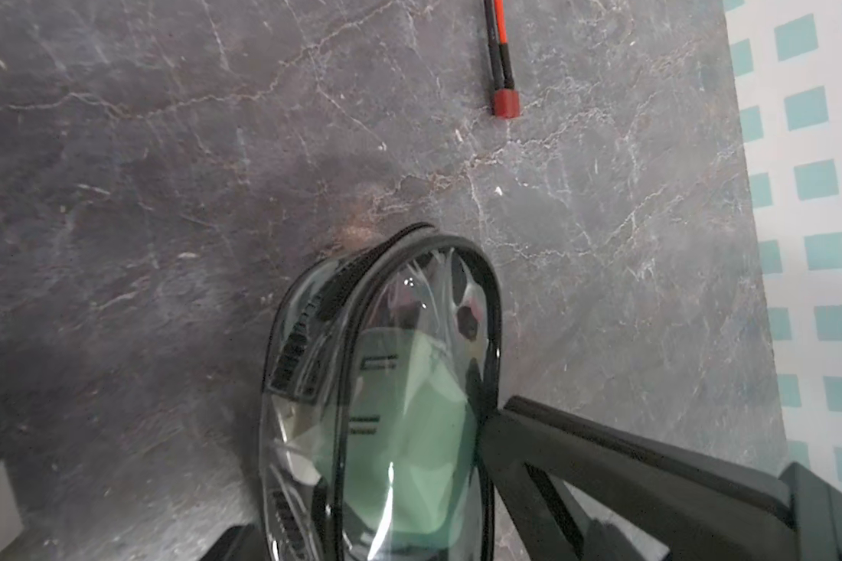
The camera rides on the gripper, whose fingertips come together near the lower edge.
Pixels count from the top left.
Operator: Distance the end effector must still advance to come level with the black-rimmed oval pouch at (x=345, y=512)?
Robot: 1.9 centimeters
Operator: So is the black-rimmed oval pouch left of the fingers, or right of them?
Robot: Left
